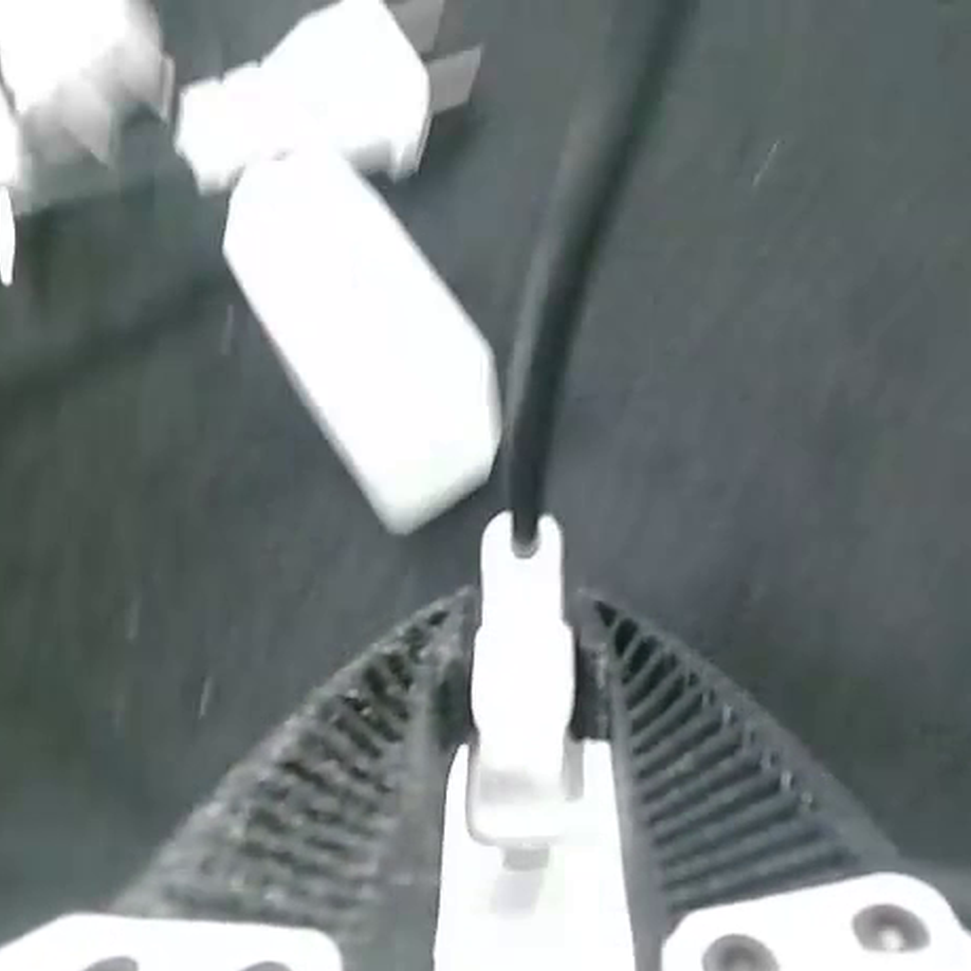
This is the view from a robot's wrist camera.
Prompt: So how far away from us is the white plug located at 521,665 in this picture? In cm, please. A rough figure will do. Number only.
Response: 12

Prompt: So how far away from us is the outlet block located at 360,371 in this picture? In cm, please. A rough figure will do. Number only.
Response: 14

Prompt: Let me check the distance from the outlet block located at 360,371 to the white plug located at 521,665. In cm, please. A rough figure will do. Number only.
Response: 5

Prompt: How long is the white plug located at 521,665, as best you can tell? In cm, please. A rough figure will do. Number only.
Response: 4

